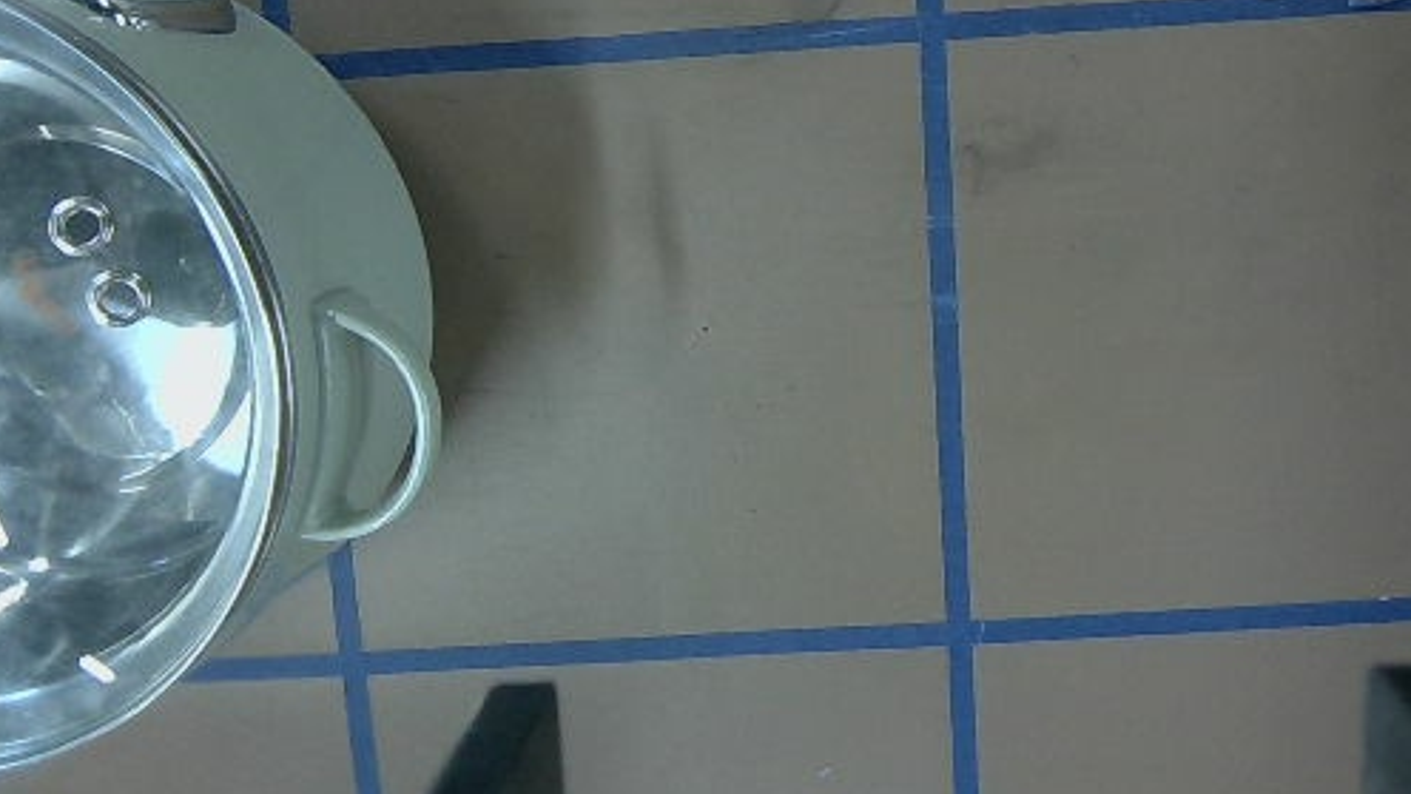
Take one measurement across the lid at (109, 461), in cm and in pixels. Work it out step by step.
True size ≈ 19.9 cm
Edge pixels: (109, 61), (109, 724)
Apparent size = 724 - 61 = 663 px
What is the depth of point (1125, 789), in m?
0.529
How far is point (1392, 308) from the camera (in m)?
0.497
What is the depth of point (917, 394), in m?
0.506
